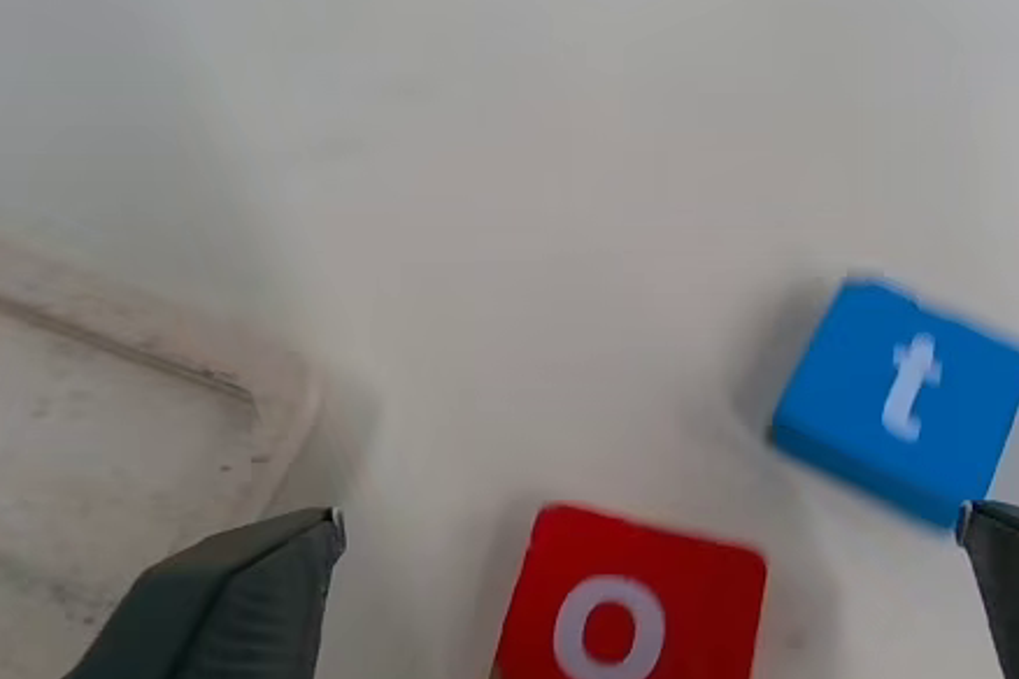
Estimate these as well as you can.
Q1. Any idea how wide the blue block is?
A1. About 3.2 cm.

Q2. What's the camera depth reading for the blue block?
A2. About 13.7 cm.

